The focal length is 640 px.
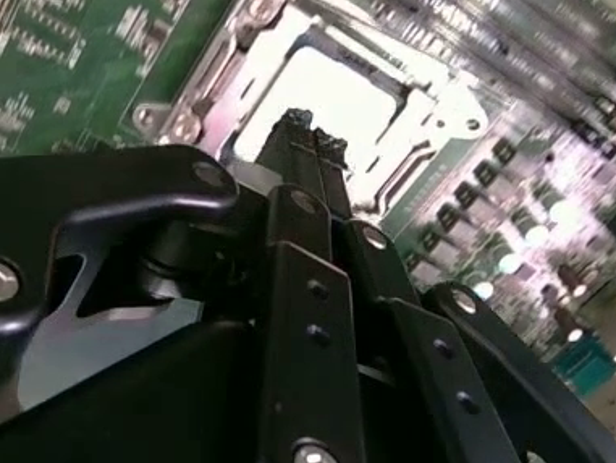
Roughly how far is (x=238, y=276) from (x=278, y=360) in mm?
35

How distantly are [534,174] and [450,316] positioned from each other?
135 mm

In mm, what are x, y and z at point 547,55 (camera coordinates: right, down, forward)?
(75, -56, 208)

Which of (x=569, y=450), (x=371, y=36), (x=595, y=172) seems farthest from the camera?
(x=595, y=172)

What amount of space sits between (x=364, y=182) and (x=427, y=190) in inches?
0.99

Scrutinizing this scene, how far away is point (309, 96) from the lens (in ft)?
0.661

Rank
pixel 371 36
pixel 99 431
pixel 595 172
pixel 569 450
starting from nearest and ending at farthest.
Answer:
pixel 99 431 → pixel 569 450 → pixel 371 36 → pixel 595 172

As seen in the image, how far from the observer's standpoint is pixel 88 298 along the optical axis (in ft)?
0.330

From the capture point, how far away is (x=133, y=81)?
0.202 meters

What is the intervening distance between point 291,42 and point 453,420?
0.140 metres

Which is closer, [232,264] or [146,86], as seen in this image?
[232,264]

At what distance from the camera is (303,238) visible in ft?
0.358

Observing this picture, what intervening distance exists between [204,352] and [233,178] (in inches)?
1.69

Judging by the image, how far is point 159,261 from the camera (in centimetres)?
10.7

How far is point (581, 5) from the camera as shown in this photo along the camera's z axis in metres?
0.201

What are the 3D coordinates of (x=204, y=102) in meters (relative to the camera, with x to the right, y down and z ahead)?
(-0.033, -0.041, 0.202)

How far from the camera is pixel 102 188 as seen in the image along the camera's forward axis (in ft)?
0.306

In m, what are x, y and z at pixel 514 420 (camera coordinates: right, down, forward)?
(0.031, 0.029, 0.102)

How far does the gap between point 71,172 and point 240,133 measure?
0.118m

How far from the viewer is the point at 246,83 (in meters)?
0.198

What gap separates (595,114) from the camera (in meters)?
0.216

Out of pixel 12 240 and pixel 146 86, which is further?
pixel 146 86

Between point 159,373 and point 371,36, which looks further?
point 371,36
